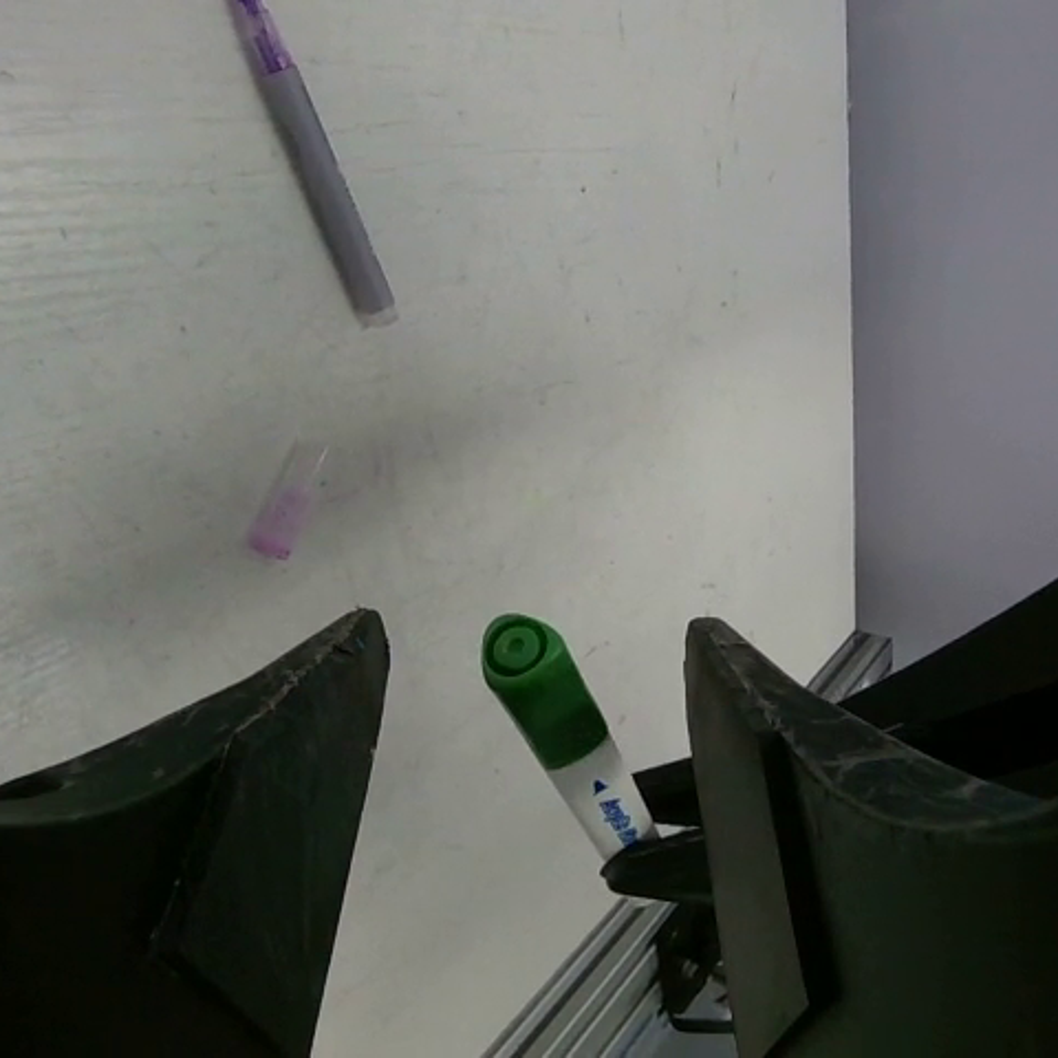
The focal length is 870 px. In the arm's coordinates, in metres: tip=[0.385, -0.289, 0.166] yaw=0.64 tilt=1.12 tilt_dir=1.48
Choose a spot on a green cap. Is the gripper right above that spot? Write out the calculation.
Green cap: pixel (527, 666)
Where the gripper would land: (110, 548)
Offset right in the picture ≈ -0.021 m, after correcting for the viewing angle (in raw pixels, the point is right of the landing spot)
Offset up in the picture ≈ 0.002 m
Picture right, in the arm's axes = (cos(yaw), sin(yaw)) = (cos(0.64), sin(0.64)) = (0.802, 0.597)
Picture up, in the arm's axes = (-sin(yaw), cos(yaw)) = (-0.597, 0.802)
Move = offset right × picture right + offset up × picture up = -0.021 × (0.802, 0.597) + 0.002 × (-0.597, 0.802) = (-0.018, -0.011) m
Goal = tip + move = (0.385, -0.289) + (-0.018, -0.011) = (0.367, -0.300) m
Length of the move = √((-0.018)² + (-0.011)²) = 0.021 m
Lined up (within 0.02 m)? 0.021 ≥ 0.02, so no
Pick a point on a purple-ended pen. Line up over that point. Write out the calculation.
Purple-ended pen: pixel (283, 89)
Where the gripper would land: (110, 548)
Offset right in the picture ≈ 0.054 m
Offset up in the picture ≈ 0.131 m
Picture right, in the arm's axes = (cos(yaw), sin(yaw)) = (cos(0.64), sin(0.64)) = (0.802, 0.597)
Picture up, in the arm's axes = (-sin(yaw), cos(yaw)) = (-0.597, 0.802)
Move = offset right × picture right + offset up × picture up = 0.054 × (0.802, 0.597) + 0.131 × (-0.597, 0.802) = (-0.035, 0.137) m
Goal = tip + move = (0.385, -0.289) + (-0.035, 0.137) = (0.350, -0.152) m
Length of the move = √((-0.035)² + 0.137²) = 0.141 m
Lined up before the move (within 0.02 m)? 0.141 ≥ 0.02, so no
